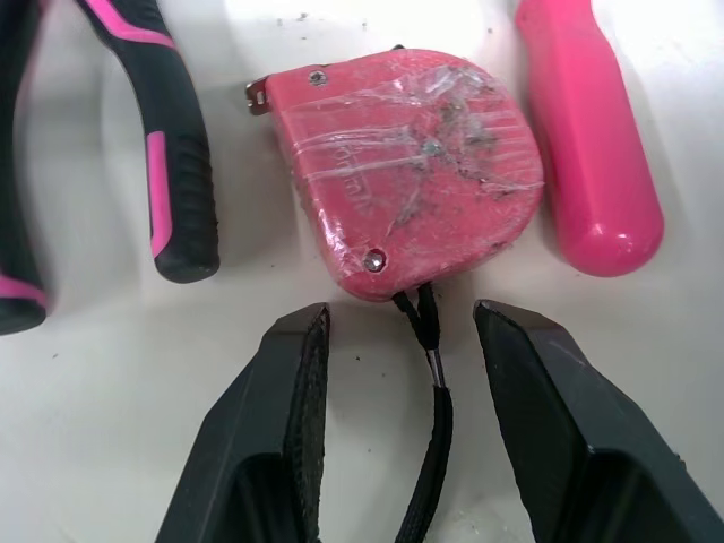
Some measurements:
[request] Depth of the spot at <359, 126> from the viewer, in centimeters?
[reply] Roughly 9.3 cm
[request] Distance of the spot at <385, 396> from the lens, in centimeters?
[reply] Roughly 9.6 cm
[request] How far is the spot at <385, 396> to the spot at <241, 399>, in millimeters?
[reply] Roughly 39 mm
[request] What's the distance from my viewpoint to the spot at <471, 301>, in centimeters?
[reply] Roughly 10.5 cm
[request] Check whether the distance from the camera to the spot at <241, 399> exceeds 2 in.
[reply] Yes
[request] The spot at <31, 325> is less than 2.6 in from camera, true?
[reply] No
